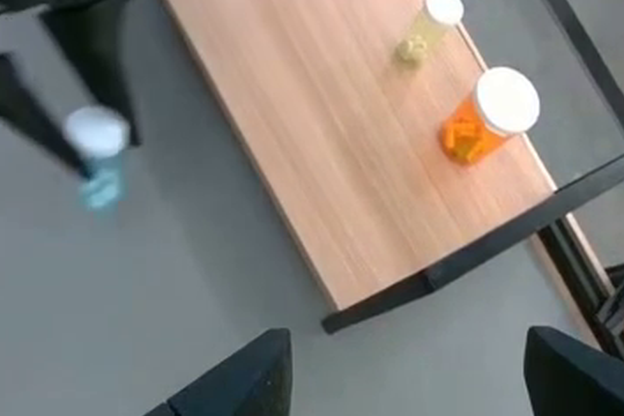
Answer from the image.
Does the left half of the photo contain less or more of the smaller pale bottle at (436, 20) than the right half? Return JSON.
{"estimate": "less"}
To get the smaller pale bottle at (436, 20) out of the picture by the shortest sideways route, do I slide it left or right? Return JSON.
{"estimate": "right"}
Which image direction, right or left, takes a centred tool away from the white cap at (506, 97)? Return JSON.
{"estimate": "left"}
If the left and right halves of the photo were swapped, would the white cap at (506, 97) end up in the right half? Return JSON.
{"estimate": "no"}
